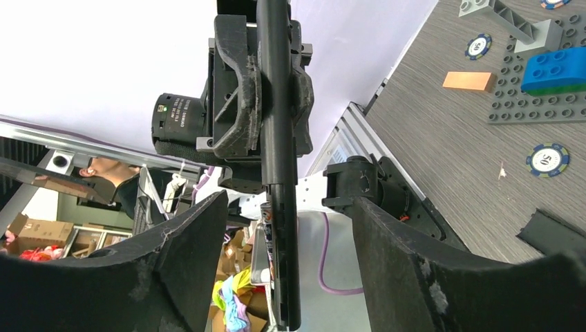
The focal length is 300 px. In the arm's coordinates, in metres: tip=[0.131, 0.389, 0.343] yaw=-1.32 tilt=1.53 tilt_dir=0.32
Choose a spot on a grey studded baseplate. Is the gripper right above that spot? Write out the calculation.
Grey studded baseplate: pixel (517, 107)
Spot straight below the gripper: right of the image
Offset right in the image ~ 0.022 m (as if seen from straight overhead; perspective puts the point's pixel left of the landing spot)
Offset up in the image ~ 0.202 m
Image right, in the arm's axes = (cos(yaw), sin(yaw)) = (cos(-1.32), sin(-1.32)) = (0.248, -0.969)
Image up, in the arm's axes = (-sin(yaw), cos(yaw)) = (0.969, 0.248)
Move = offset right * image right + offset up * image up = 0.022 * (0.248, -0.969) + 0.202 * (0.969, 0.248) = (0.201, 0.029) m
New position = tip + move = (0.131, 0.389) + (0.201, 0.029) = (0.332, 0.418) m
Distance to move = sqrt(0.201**2 + 0.029**2) = 0.203 m
Lined up (within 0.02 m)? 0.203 >= 0.02, so no
